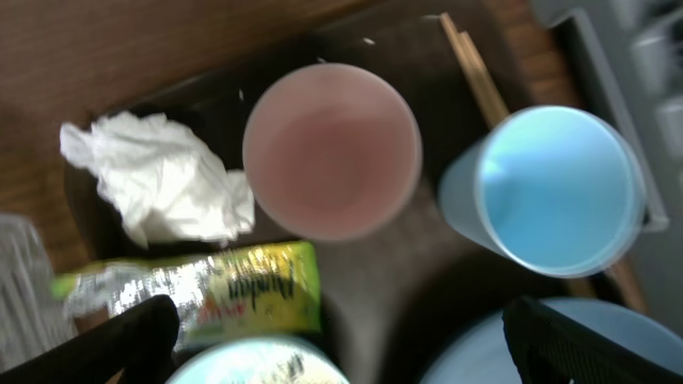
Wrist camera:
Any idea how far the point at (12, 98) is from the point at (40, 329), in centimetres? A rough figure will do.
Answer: 15 centimetres
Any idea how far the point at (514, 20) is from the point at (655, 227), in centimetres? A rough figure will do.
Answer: 16 centimetres
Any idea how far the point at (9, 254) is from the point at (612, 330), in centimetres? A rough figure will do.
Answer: 34 centimetres
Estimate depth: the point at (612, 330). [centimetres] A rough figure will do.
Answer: 20 centimetres
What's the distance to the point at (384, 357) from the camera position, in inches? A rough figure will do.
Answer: 9 inches
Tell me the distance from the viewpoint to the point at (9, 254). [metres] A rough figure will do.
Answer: 0.18 metres
